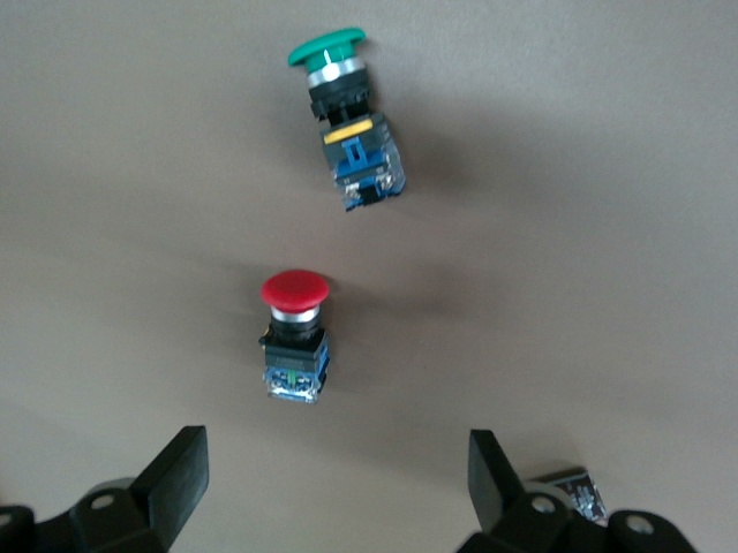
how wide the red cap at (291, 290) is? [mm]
Approx. 38 mm.
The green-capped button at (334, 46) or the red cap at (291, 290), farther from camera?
The red cap.
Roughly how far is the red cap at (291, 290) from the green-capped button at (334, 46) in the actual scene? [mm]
Approx. 128 mm.
